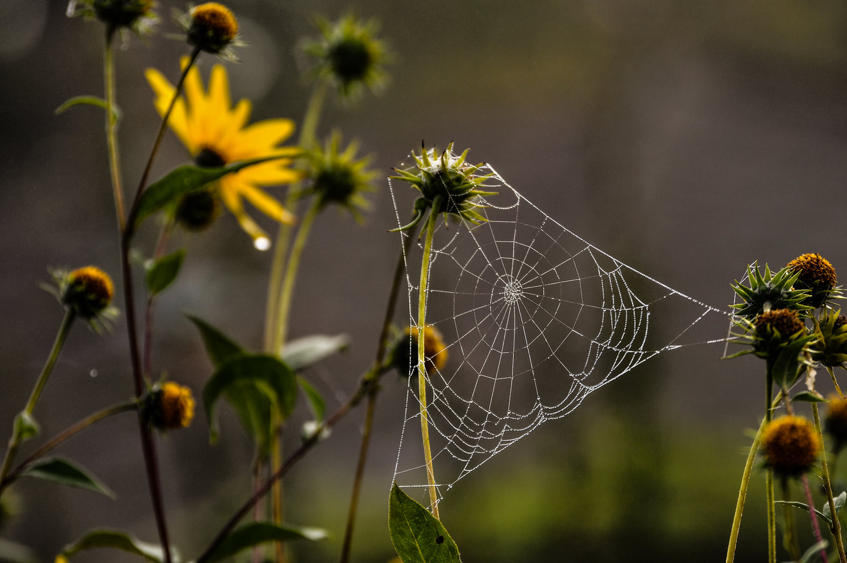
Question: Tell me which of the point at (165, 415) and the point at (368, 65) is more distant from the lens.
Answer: The point at (368, 65).

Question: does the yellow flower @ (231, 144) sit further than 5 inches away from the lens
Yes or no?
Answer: Yes.

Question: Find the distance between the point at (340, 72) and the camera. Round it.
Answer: 13 inches.

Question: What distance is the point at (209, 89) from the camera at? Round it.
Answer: 12 inches.

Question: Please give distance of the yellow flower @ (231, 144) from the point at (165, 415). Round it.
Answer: 5 inches.

